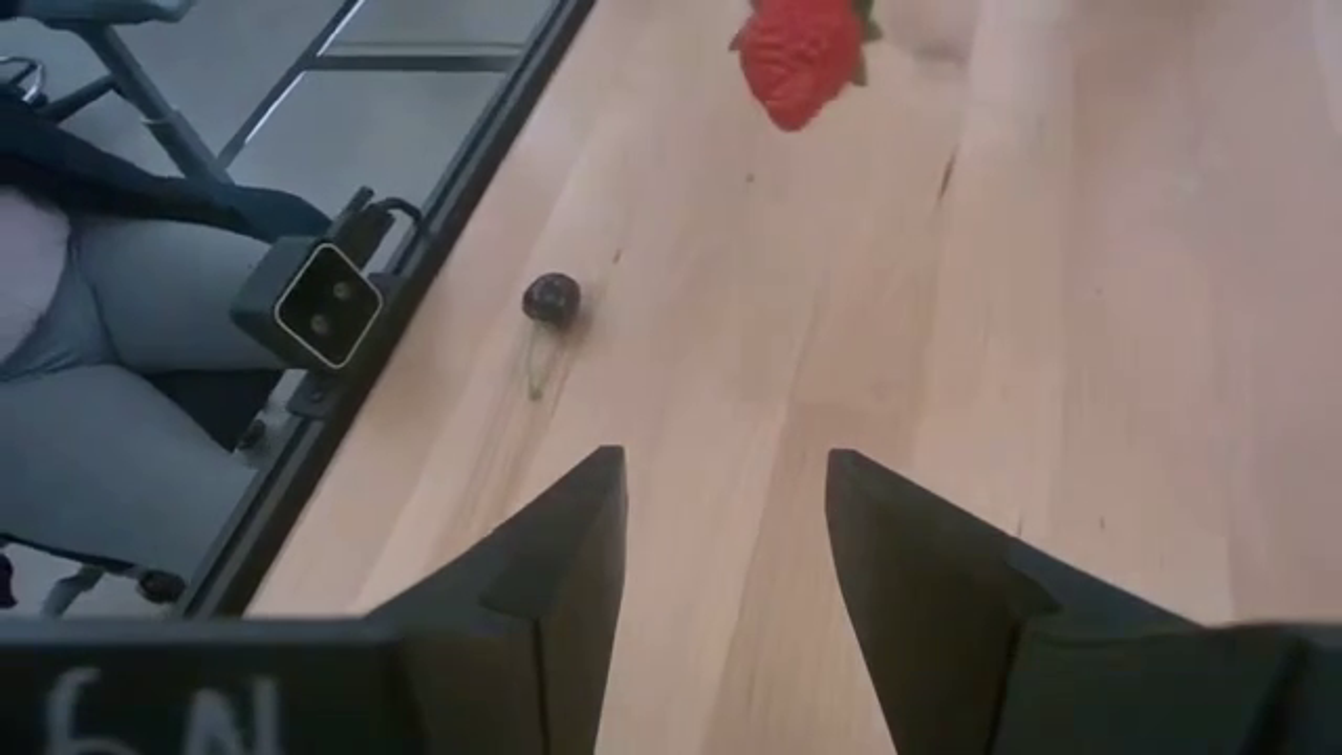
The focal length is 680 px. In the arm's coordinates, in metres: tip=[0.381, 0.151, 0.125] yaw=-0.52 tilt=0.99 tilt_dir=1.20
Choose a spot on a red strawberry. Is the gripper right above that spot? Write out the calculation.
Red strawberry: at (799, 40)
Spot straight below the gripper: (789, 668)
Gap right in the image ≈ 0.024 m
Gap up in the image ≈ 0.122 m
Image right, in the arm's axes = (cos(yaw), sin(yaw)) = (cos(-0.52), sin(-0.52)) = (0.868, -0.497)
Image up, in the arm's axes = (-sin(yaw), cos(yaw)) = (0.497, 0.868)
Move = gap right × image right + gap up × image up = 0.024 × (0.868, -0.497) + 0.122 × (0.497, 0.868) = (0.081, 0.094) m
Target = tip + move = (0.381, 0.151) + (0.081, 0.094) = (0.462, 0.245) m
Distance to move = √(0.081² + 0.094²) = 0.124 m
Lined up (within 0.02 m)? 0.124 ≥ 0.02, so no
